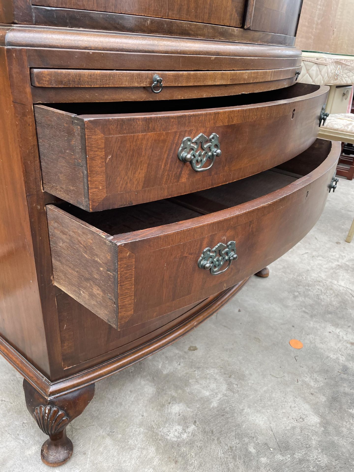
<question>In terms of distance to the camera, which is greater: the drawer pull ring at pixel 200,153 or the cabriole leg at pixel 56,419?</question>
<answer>cabriole leg</answer>
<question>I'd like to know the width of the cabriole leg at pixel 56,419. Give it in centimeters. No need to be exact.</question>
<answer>11</answer>
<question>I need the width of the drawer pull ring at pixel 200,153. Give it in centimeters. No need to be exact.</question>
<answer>9</answer>
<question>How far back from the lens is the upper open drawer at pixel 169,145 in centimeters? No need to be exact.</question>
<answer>106</answer>
